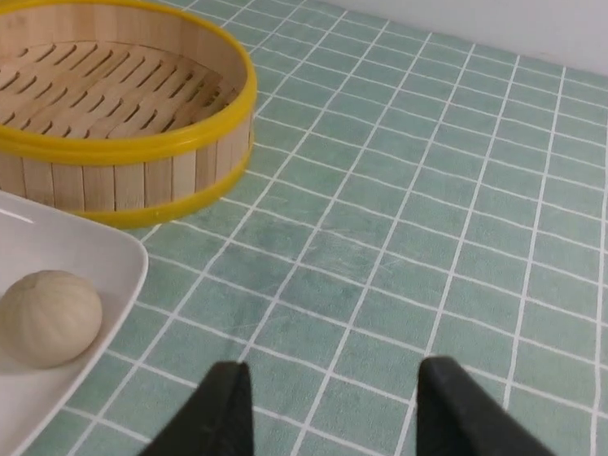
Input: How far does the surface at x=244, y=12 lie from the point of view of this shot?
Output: 78 centimeters
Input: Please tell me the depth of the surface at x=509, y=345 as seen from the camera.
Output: 44 centimeters
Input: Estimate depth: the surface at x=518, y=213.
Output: 55 centimeters
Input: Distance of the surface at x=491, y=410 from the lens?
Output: 10 centimeters
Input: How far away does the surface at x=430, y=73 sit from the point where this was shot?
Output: 72 centimeters
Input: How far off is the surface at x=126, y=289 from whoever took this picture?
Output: 41 centimeters
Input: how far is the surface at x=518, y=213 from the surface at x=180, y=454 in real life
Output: 50 centimeters
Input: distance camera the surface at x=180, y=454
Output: 9 centimeters
